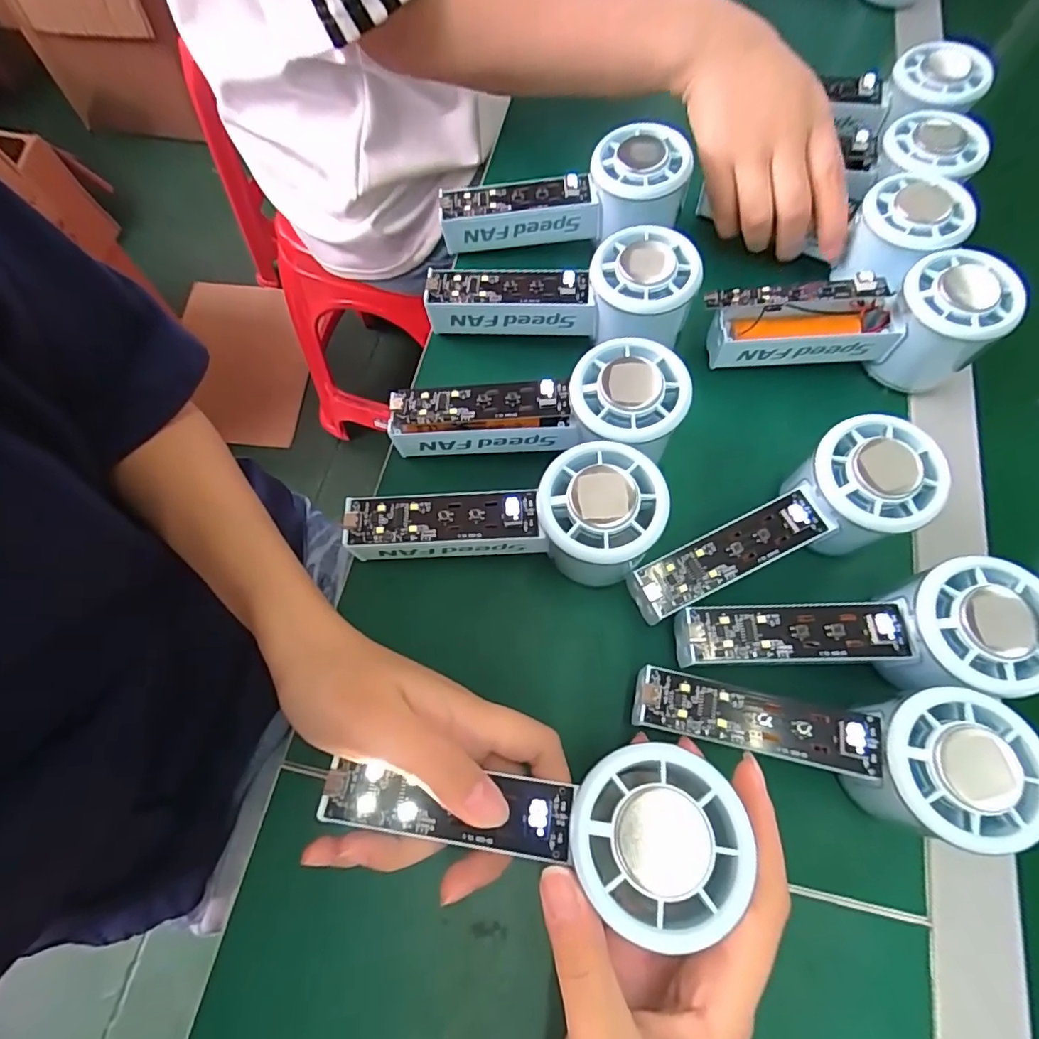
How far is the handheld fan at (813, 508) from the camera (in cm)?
27.2
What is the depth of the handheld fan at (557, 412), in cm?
27.6
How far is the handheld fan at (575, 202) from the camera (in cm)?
33.6
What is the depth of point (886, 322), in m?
0.280
